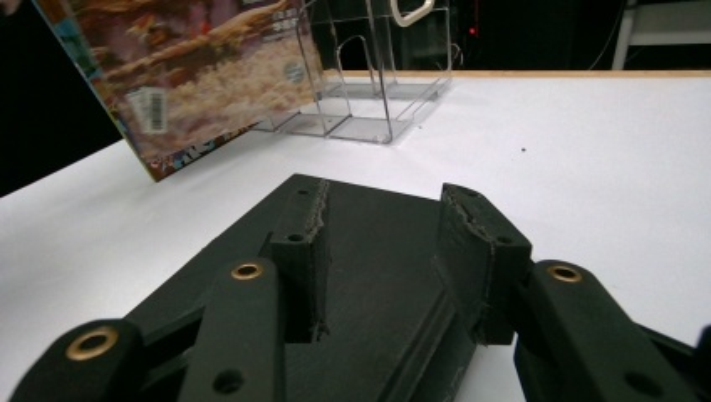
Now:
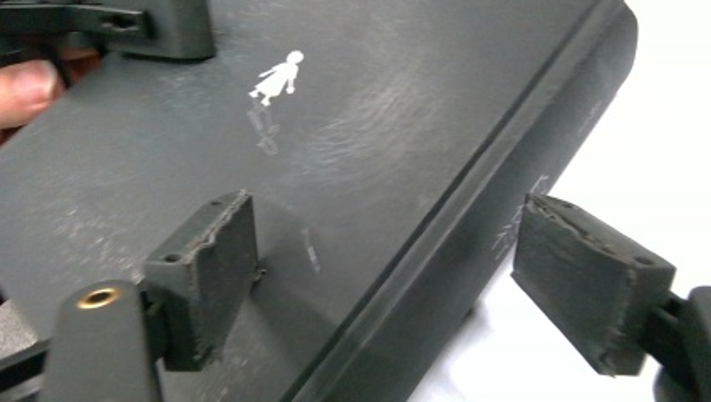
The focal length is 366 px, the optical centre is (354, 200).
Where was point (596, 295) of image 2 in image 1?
on the gripper
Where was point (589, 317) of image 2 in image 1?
on the gripper
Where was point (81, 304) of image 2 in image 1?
on the gripper
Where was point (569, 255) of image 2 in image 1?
on the gripper
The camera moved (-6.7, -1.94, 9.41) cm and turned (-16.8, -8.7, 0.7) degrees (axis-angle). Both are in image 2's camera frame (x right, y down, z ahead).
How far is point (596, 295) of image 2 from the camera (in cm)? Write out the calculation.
Same point in image 1: it moves with the camera, so can't triangulate
Depth by eye ≈ 7.0 cm
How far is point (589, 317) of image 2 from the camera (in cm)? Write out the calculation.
Same point in image 1: it moves with the camera, so can't triangulate
Depth by eye ≈ 7.1 cm
